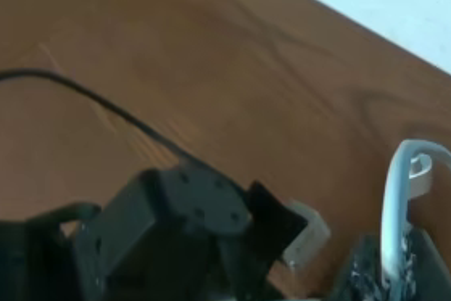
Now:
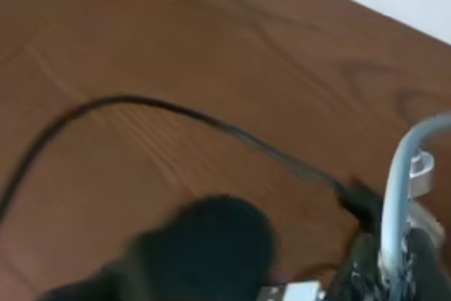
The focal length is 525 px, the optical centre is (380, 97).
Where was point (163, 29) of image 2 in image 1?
[178, 41]
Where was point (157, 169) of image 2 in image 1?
hidden
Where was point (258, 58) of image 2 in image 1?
[270, 78]
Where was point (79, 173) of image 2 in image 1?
[81, 176]
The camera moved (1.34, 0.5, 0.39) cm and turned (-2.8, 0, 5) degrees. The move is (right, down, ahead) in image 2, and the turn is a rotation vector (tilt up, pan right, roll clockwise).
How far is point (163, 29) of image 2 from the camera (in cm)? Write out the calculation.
Same point in image 1: (178, 41)
Lens distortion: small
Without the rotation = (178, 41) rotated by (2.8, 0, -5) degrees = (172, 33)
Shift in x = 172 - 163 = 9 px, too small to triangulate
Depth by eye: about 83.5 cm
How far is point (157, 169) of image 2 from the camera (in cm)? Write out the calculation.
Same point in image 1: hidden, so can't triangulate
Depth by eye: about 68.1 cm
